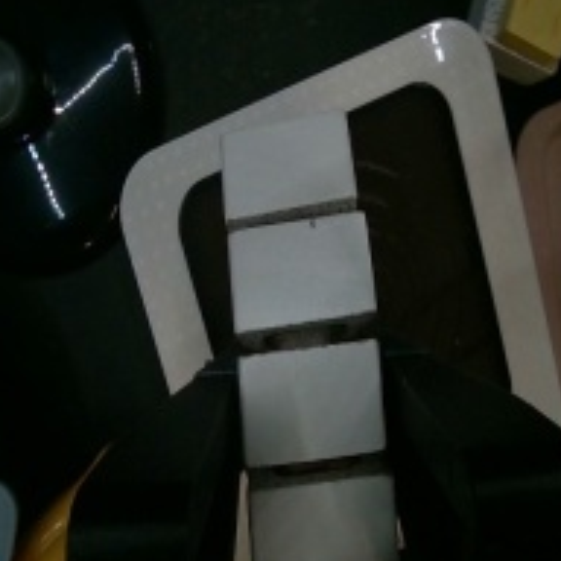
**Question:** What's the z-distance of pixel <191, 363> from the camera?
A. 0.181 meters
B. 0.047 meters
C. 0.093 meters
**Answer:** A

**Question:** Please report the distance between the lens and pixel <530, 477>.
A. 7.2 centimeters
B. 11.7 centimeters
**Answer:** A

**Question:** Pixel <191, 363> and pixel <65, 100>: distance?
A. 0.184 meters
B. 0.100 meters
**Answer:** B

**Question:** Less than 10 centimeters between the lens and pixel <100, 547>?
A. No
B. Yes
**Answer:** B

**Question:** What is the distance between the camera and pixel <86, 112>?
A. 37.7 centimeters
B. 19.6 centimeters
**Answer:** B

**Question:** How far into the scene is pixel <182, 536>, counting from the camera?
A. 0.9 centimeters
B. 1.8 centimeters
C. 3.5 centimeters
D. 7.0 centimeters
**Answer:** D

